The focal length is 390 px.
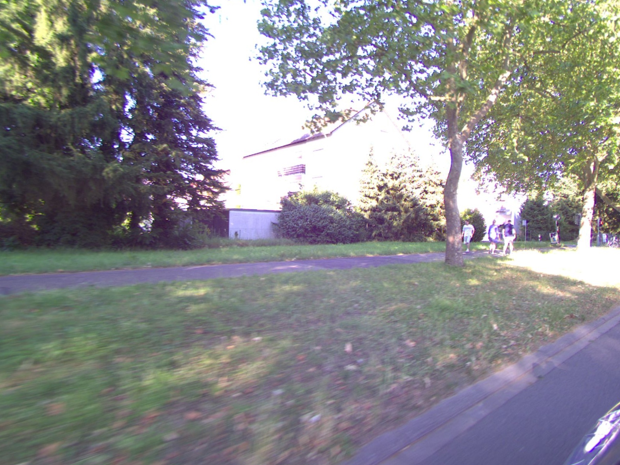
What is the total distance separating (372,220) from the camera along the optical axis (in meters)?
34.0

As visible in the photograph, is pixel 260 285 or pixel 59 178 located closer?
pixel 260 285

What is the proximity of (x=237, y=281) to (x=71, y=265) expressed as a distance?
4.96 metres

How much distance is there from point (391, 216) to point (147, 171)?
76.7ft

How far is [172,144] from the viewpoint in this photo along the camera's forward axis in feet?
67.2

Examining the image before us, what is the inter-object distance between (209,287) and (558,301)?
6.41 m

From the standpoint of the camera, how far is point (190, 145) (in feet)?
67.2

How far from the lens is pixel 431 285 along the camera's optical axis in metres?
8.23

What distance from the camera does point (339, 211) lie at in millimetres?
28504

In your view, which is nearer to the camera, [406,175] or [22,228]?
[22,228]

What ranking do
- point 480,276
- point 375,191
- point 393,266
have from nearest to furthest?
1. point 480,276
2. point 393,266
3. point 375,191

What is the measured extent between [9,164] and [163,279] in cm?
934

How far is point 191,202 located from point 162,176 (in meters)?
4.01

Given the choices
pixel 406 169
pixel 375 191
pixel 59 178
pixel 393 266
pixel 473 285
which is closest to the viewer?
pixel 473 285

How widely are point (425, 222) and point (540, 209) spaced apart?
27511mm

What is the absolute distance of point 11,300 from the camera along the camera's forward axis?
531 cm

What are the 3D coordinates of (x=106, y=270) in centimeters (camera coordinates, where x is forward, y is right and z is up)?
(906, -484, -88)

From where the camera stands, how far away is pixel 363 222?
33.9 meters

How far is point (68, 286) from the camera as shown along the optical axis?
6927 millimetres

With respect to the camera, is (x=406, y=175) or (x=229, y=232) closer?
(x=229, y=232)

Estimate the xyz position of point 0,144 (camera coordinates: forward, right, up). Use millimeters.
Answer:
(12199, -10004, 2730)

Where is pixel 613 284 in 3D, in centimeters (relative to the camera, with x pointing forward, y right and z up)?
(983, 758, -124)

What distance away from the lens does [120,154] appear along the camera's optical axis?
17.6m
